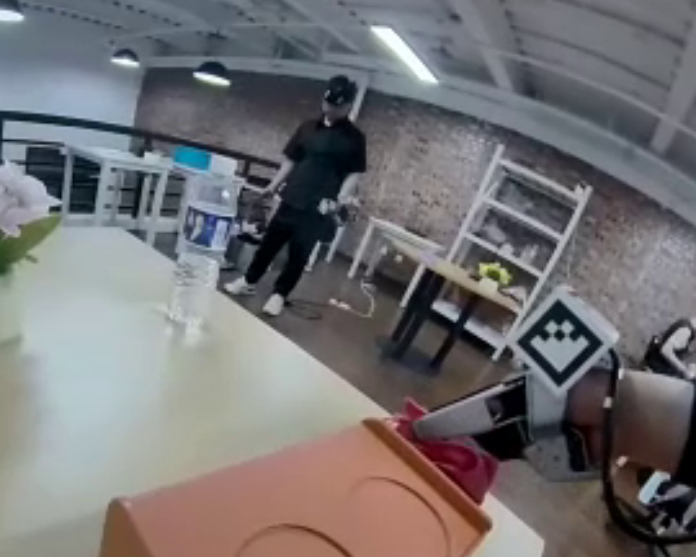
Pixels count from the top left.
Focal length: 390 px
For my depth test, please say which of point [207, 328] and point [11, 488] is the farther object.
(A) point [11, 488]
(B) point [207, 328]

(B)

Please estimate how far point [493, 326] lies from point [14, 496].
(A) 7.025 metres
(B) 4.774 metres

(B)

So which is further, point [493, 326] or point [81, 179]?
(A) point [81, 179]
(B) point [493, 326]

(B)

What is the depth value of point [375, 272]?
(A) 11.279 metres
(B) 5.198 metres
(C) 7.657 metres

(B)

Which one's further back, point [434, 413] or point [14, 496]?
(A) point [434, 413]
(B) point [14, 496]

(A)

